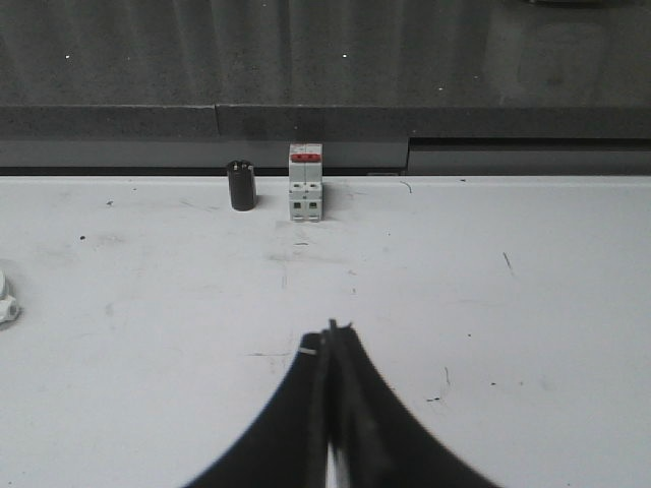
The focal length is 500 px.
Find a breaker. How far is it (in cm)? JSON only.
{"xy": [306, 157], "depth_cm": 52.5}
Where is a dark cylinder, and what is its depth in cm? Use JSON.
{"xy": [240, 170], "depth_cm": 54.4}
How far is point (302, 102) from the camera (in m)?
0.575
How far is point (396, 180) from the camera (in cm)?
62.0
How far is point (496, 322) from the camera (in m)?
0.439
